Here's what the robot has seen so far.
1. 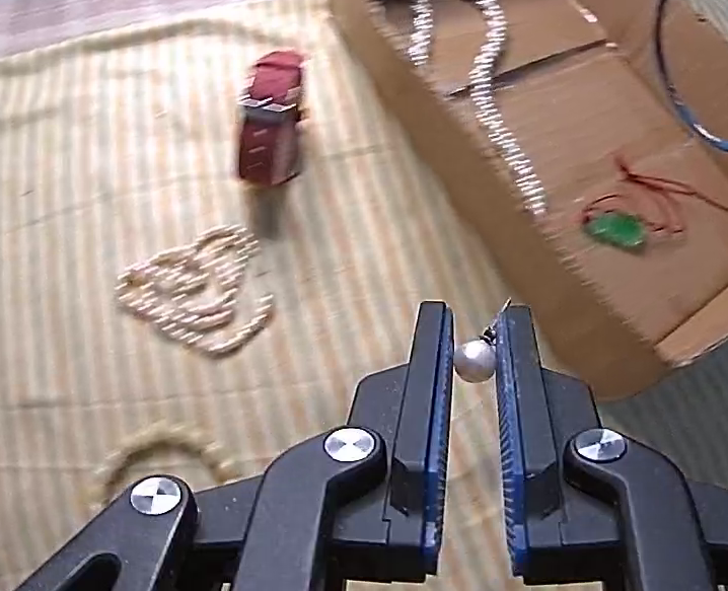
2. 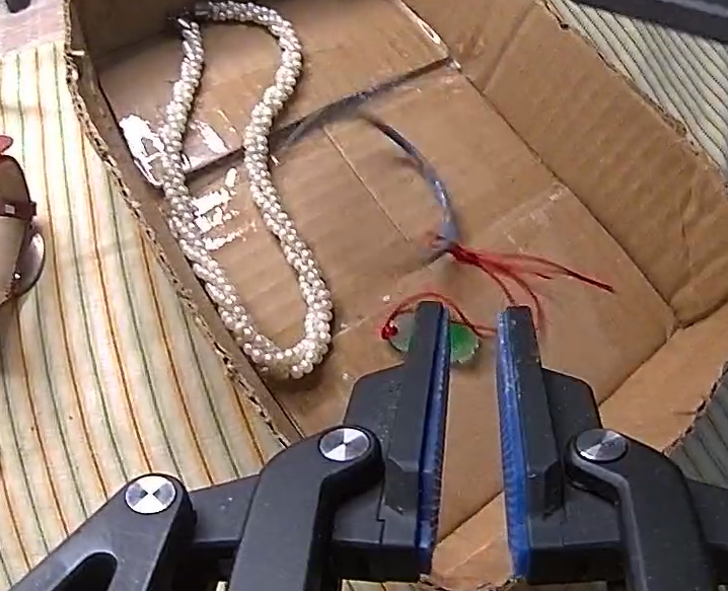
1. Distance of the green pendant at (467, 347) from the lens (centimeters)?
22.0 cm
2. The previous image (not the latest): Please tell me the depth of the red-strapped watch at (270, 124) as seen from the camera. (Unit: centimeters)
23.7 cm
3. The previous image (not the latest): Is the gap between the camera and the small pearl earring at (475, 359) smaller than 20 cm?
yes
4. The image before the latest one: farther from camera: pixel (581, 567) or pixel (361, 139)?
pixel (361, 139)
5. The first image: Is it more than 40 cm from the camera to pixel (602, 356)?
no
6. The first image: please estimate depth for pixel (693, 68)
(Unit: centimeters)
30.1 cm
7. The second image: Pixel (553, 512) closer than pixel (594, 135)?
yes
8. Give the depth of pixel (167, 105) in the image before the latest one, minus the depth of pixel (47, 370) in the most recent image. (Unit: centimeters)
8.1 cm
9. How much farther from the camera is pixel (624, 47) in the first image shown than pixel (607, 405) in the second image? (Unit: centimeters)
11.5 cm
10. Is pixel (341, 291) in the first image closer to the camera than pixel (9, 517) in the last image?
no
